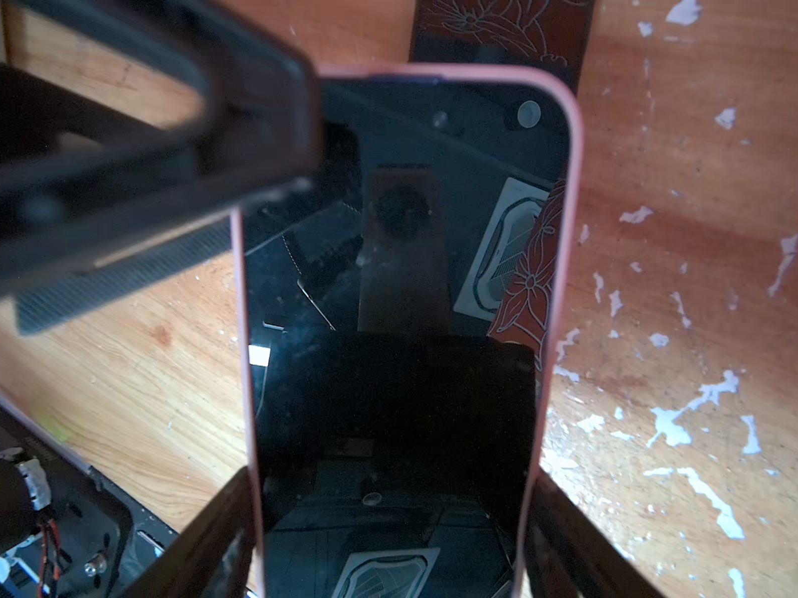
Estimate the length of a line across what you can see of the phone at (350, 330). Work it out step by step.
Real size ≈ 8.3 cm
Edges: (240, 330), (554, 330)
Size in the image = 554 − 240 = 314 px
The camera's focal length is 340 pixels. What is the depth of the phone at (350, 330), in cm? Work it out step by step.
Distance = focal length × real size ÷ size in the image = 340 × 8.3 ÷ 314 = 9.0 cm
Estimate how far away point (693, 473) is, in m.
0.141
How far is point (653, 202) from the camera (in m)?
0.140
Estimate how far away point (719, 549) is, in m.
0.140
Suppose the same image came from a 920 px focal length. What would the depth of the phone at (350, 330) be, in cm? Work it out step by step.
Distance = focal length × real size ÷ size in the image = 920 × 8.3 ÷ 314 = 24.3 cm
